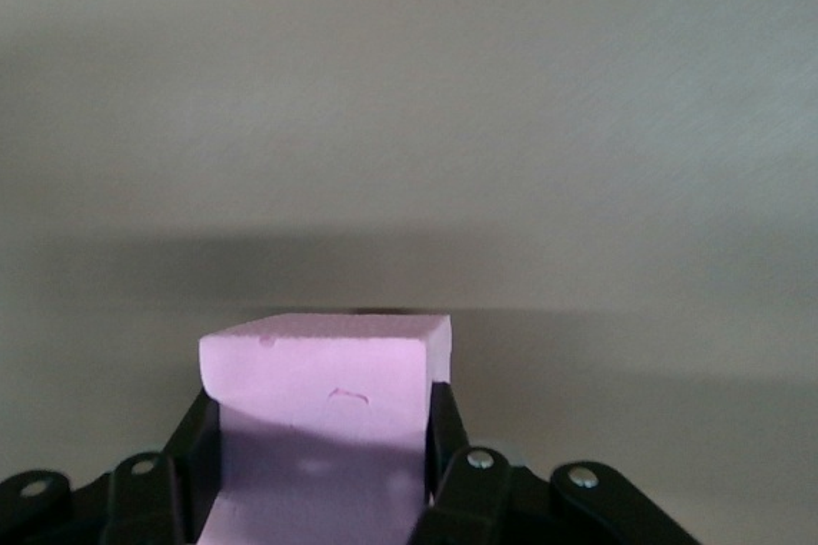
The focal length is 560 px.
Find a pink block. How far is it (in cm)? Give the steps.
Position in the image: (323, 394)
Edge pixels: (222, 429), (425, 429)
Size in the image = 425 - 222 = 203 px
Actual size: about 5.1 cm
Depth = focal length * actual size / size in the image = 560 * 5.1 / 203 = 14.1 cm
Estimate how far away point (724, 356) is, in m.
0.191
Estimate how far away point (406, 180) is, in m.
0.217
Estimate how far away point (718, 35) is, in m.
0.188
